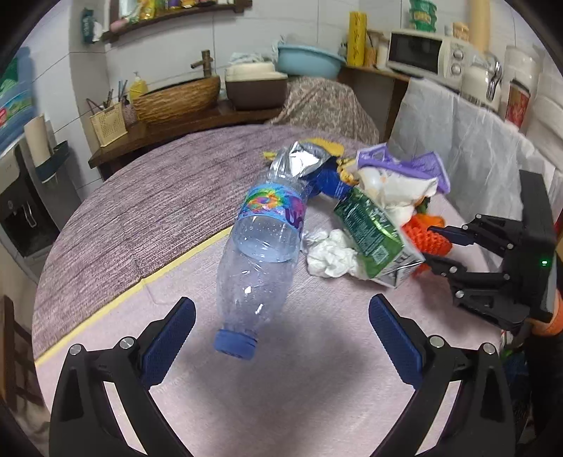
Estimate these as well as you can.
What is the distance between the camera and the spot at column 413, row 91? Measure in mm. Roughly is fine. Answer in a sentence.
The estimated depth of the spot at column 413, row 91 from the camera is 592mm.

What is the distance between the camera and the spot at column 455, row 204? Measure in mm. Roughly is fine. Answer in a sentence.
The estimated depth of the spot at column 455, row 204 from the camera is 571mm.

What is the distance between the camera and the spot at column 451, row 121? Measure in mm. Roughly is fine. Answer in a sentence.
The estimated depth of the spot at column 451, row 121 from the camera is 498mm.

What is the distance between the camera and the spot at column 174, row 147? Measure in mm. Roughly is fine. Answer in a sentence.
The estimated depth of the spot at column 174, row 147 from the camera is 456mm.

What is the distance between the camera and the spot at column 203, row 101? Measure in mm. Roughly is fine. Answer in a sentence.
The estimated depth of the spot at column 203, row 101 from the camera is 667mm.

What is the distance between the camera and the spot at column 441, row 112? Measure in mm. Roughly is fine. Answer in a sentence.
The estimated depth of the spot at column 441, row 112 from the camera is 522mm.

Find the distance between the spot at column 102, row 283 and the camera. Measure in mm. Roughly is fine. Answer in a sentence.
The spot at column 102, row 283 has a depth from the camera of 199mm.

